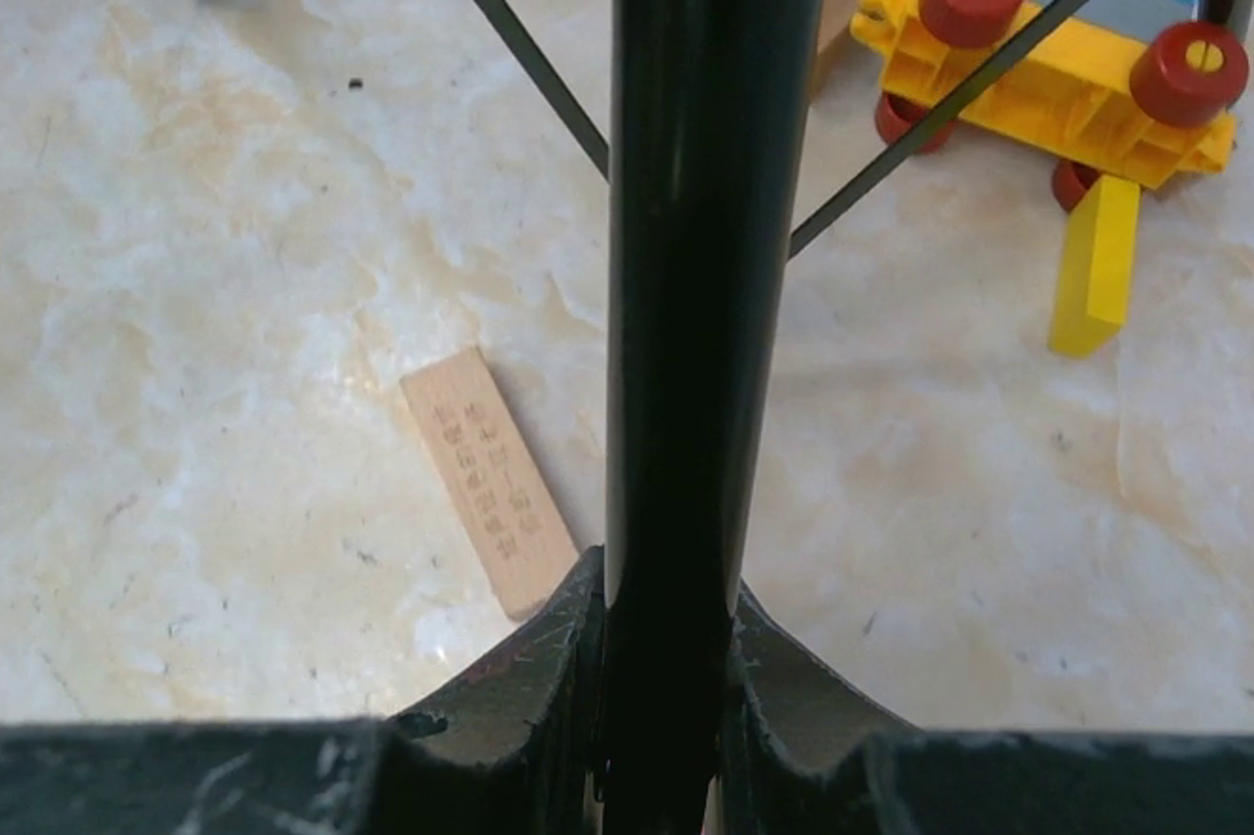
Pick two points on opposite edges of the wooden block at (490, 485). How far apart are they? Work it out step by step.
Real span ≈ 2.4 cm
Opposite edges: (454, 502), (533, 465)
Apparent span = √((533 - 454)² + (502 - 465)²) = 87 px
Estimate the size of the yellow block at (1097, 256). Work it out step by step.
Real span ≈ 5.5 cm
Opposite edges: (1083, 356), (1110, 177)
Apparent span = √((1110 - 1083)² + (356 - 177)²) = 181 px
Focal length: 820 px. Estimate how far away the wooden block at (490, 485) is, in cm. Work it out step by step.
Depth = focal length × real span / apparent span = 820 × 2.4 / 87 = 22.6 cm
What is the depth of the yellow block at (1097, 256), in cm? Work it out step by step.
Depth = focal length × real span / apparent span = 820 × 5.5 / 181 = 24.9 cm
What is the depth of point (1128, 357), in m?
0.259
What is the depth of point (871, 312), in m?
0.259
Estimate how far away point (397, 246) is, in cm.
25.8
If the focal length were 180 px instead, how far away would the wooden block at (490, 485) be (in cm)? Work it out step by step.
Depth = focal length × real span / apparent span = 180 × 2.4 / 87 = 5.0 cm
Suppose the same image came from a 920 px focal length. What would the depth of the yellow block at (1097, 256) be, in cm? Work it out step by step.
Depth = focal length × real span / apparent span = 920 × 5.5 / 181 = 28.0 cm
